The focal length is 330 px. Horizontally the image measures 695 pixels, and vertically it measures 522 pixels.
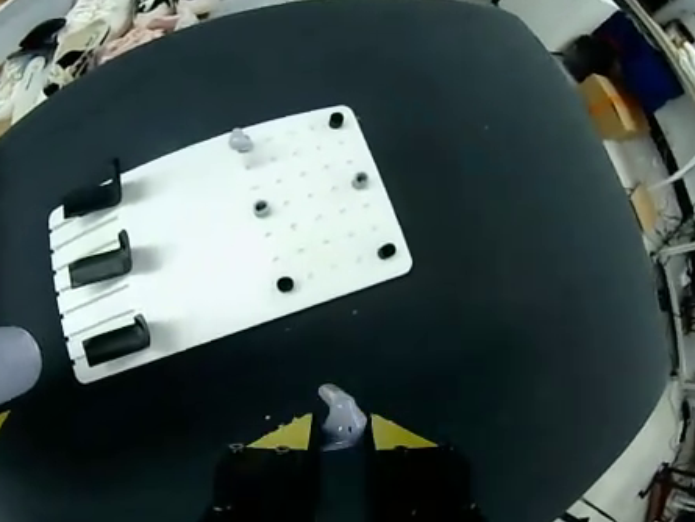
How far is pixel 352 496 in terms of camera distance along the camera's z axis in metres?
0.22

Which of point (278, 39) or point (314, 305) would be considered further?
point (278, 39)

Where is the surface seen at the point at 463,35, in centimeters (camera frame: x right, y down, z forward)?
(15.1, -30.1, 34.1)

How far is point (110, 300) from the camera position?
0.21m

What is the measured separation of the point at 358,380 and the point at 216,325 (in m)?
0.12

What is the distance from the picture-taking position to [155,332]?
216 mm

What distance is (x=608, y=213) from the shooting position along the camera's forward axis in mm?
330

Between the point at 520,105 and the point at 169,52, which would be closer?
the point at 169,52

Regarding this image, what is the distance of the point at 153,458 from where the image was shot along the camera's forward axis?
200 millimetres

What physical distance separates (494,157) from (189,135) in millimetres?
292

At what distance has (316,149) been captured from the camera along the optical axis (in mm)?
263

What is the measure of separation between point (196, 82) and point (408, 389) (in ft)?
1.13

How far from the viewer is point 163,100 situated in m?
0.26

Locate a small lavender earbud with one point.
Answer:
[339,413]

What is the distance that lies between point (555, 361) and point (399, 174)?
0.24 metres

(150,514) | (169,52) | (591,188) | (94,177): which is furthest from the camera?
(591,188)

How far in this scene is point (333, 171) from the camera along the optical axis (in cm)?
26.1

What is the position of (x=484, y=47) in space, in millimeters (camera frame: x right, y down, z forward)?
(180, -287, 343)
